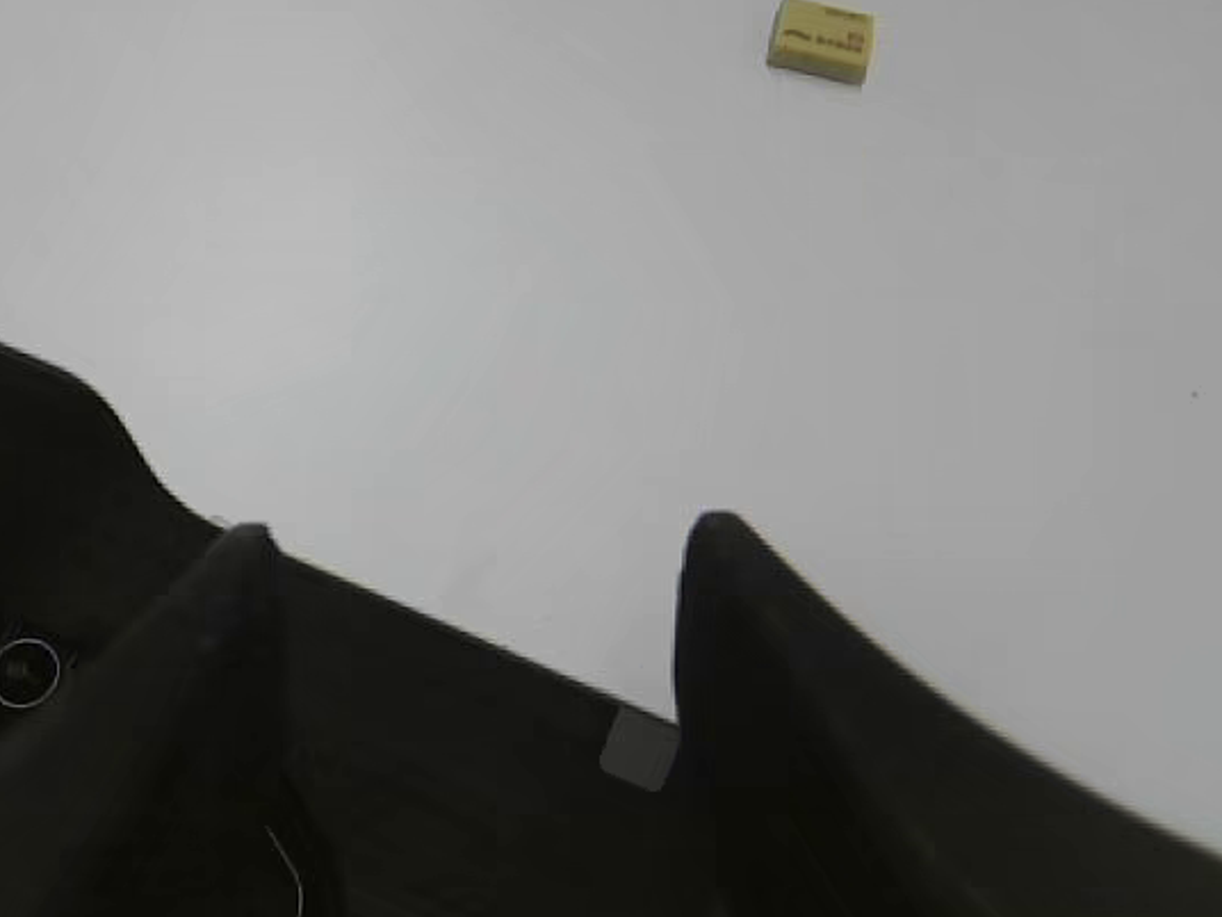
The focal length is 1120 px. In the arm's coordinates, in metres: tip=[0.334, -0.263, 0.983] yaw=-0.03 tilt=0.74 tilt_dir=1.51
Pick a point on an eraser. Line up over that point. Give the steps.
Eraser: at (819, 37)
Spot straight below the gripper: (446, 719)
Gap right in the picture ≈ 0.120 m
Gap up in the picture ≈ 0.207 m
Picture right, in the arm's axes = (cos(yaw), sin(yaw)) = (cos(-0.03), sin(-0.03)) = (1.000, -0.030)
Picture up, in the arm's axes = (-sin(yaw), cos(yaw)) = (0.030, 1.000)
Move = gap right × picture right + gap up × picture up = 0.120 × (1.000, -0.030) + 0.207 × (0.030, 1.000) = (0.126, 0.203) m
Goal = tip + move = (0.334, -0.263) + (0.126, 0.203) = (0.460, -0.060) m
Length of the move = √(0.126² + 0.203²) = 0.239 m
Already lined up (within 0.02 m)? 0.239 ≥ 0.02, so no
